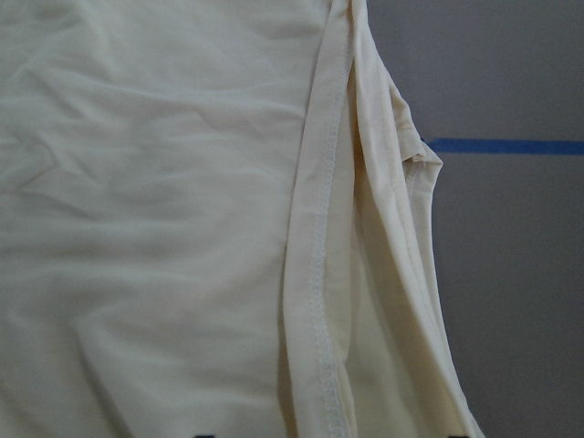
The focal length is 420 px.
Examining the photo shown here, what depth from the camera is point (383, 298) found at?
20.7 cm

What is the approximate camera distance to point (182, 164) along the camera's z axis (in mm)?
228

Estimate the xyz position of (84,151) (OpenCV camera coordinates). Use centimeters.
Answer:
(-11.5, -3.7, 23.2)

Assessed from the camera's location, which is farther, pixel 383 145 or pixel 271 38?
pixel 271 38

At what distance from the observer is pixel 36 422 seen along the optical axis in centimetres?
17.4

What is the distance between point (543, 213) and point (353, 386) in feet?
0.488

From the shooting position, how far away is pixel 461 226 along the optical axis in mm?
233

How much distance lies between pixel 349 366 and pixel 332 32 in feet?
0.664

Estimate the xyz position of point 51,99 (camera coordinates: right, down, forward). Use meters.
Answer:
(-0.141, -0.069, 0.245)

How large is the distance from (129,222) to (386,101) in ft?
0.515

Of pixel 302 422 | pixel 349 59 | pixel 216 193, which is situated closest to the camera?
pixel 302 422

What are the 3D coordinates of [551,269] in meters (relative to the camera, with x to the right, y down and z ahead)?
(0.139, 0.028, 0.227)

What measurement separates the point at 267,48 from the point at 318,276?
15.3 centimetres

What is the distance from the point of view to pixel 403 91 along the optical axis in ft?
0.880

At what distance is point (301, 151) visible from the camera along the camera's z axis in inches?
9.26

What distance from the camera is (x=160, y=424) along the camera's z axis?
174 mm

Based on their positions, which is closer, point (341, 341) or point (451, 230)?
point (341, 341)

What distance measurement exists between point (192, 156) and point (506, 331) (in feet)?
0.615

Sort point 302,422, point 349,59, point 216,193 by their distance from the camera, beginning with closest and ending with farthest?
point 302,422 → point 216,193 → point 349,59

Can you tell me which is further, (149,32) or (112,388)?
(149,32)

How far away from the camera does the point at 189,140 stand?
0.235 metres

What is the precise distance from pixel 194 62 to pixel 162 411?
196mm

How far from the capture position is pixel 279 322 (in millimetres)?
198
